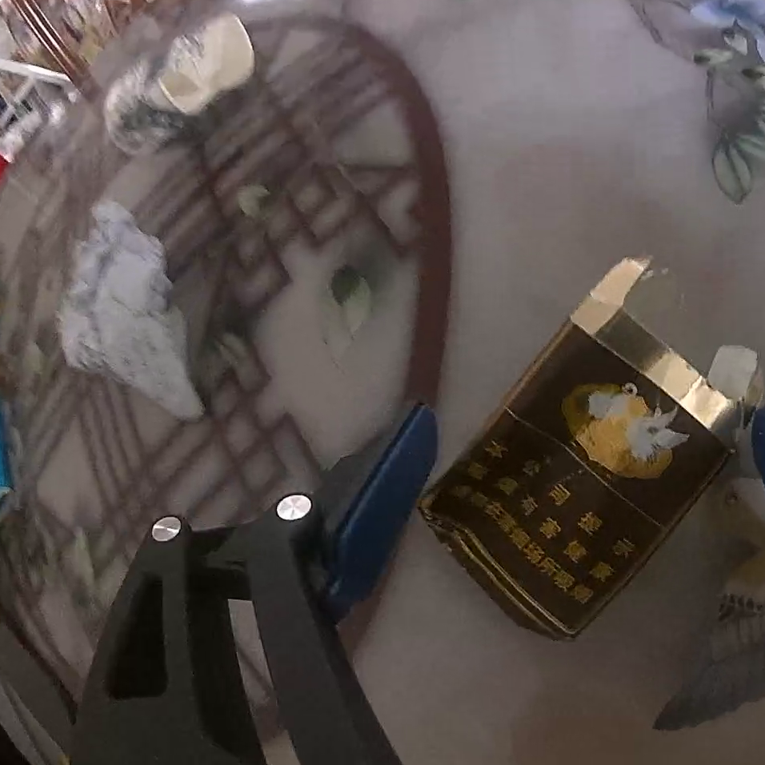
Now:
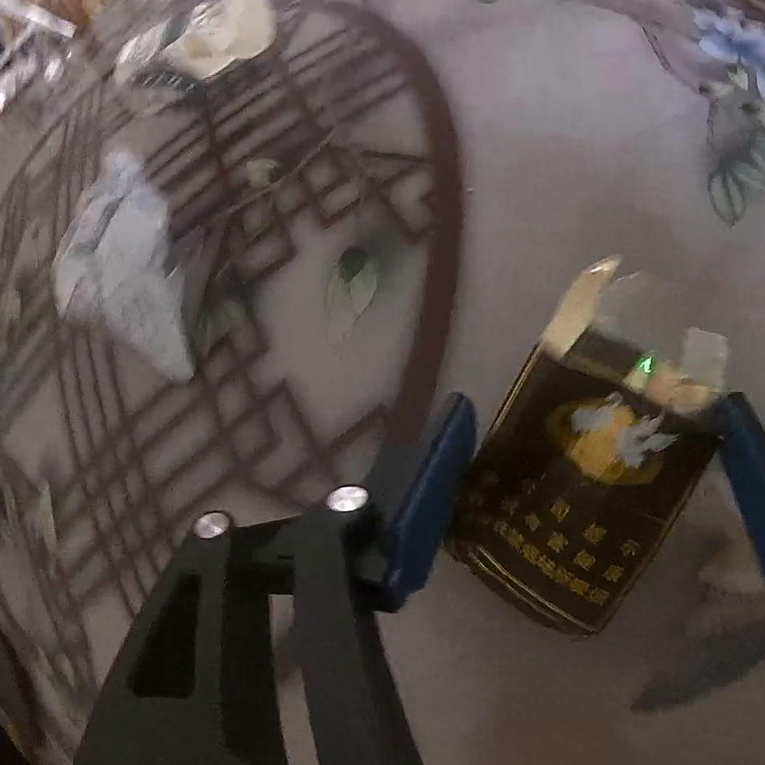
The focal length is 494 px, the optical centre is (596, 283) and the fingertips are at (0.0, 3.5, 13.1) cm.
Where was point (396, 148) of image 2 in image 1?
[382, 159]
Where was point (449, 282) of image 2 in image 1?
[442, 293]
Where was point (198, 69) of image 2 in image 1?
[183, 104]
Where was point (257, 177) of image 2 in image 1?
[248, 205]
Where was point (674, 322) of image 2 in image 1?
[684, 318]
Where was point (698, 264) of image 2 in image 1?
[705, 247]
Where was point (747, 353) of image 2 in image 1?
out of view
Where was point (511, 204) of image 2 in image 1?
[503, 206]
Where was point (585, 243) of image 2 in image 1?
[582, 238]
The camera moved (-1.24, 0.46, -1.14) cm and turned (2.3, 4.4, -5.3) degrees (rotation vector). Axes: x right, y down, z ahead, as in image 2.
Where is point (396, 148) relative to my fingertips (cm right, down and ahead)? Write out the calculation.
Match in image 1: (382, 159)
Lens distortion: significant, but it mostly cancels in the depth
Corrected for the turn = (382, 159) rotated by (-2.3, -4.4, 5.3) degrees = (350, 154)
Disparity in x = 350 - 396 = -46 px
Pixels from centre = 350 - 596 = -246 px
Depth = (focal length · move right - pixels from centre · move ahead) / disparity = (494 · (-1.24) - (-246) · (-1.14)) / (-46) = (-612.56 - 280.44) / (-46) = -893 / (-46) = 19.4 cm
Right of the camera ≈ -8.6 cm
Down from the camera ≈ -5.8 cm
Offset = (right, down, depth) - fingertips = (-8.6, -5.8, 19.4) - (0.0, 3.5, 13.1) = (-8.6, -9.3, 6.3) cm
If I closed now, would that point be between the fingertips? no
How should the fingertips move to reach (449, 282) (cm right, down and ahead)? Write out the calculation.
Match in image 1: (442, 293)
Lens distortion: small
Corrected for the turn = (442, 293) rotated by (-2.3, -4.4, 5.3) degrees = (398, 297)
Disparity in x = 398 - 449 = -51 px
Pixels from centre = 398 - 596 = -198 px
Depth = (focal length · move right - pixels from centre · move ahead) / disparity = (494 · (-1.24) - (-198) · (-1.14)) / (-51) = (-612.56 - 225.72) / (-51) = -838.28 / (-51) = 16.4 cm
Right of the camera ≈ -5.1 cm
Down from the camera ≈ 0.0 cm
Offset = (right, down, depth) - fingertips = (-5.1, 0.0, 16.4) - (0.0, 3.5, 13.1) = (-5.1, -3.5, 3.3) cm
If I closed now, would that point be between the fingertips? no
